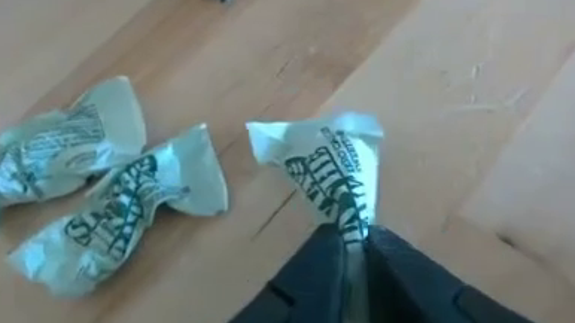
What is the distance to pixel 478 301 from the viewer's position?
69mm

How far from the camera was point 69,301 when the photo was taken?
4.56 inches

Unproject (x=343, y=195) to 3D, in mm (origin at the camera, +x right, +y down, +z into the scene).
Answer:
(13, 8, 110)

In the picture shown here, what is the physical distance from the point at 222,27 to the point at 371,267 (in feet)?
0.30

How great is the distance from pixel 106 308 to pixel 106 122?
0.05 meters

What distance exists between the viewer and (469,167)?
117 millimetres

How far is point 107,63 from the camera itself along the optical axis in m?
0.15

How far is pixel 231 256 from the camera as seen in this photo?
115 millimetres

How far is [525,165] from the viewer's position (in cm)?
11.5

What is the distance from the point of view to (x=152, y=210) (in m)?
0.12

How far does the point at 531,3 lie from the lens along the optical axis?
140 millimetres

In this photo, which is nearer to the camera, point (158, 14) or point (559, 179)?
point (559, 179)

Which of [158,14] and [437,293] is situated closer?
[437,293]

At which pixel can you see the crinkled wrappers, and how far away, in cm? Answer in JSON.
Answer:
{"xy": [328, 168], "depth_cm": 11.3}

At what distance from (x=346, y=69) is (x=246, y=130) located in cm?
3.3

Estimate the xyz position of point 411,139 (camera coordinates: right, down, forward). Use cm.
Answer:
(3.2, -0.6, 12.3)

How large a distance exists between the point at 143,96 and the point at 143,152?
0.066 ft

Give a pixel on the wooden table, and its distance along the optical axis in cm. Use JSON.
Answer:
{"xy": [559, 82], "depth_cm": 12.5}

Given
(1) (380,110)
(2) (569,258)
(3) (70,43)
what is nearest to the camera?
(2) (569,258)
